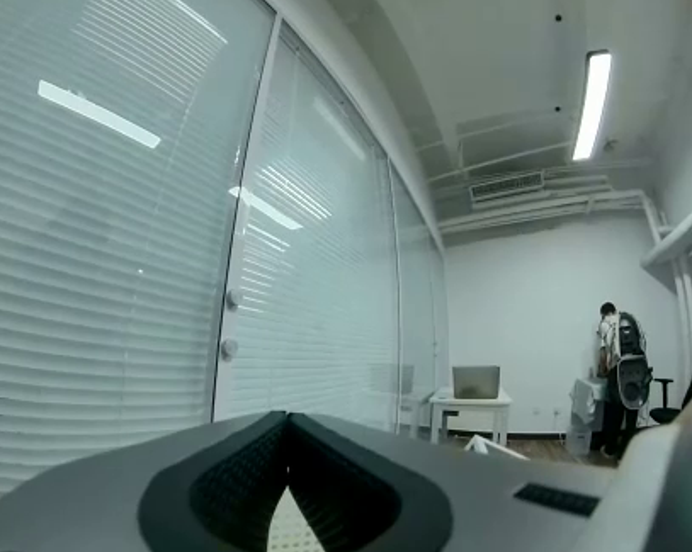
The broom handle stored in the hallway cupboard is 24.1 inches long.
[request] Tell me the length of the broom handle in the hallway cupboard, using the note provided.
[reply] The broom handle is 24.1 inches long.
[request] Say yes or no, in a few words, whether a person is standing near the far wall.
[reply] Yes, on the right.
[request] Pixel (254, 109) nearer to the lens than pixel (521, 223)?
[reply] Yes
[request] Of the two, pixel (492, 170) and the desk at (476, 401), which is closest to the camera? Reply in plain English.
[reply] the desk at (476, 401)
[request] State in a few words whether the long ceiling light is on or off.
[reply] Switched on
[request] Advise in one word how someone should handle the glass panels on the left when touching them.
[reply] Gently
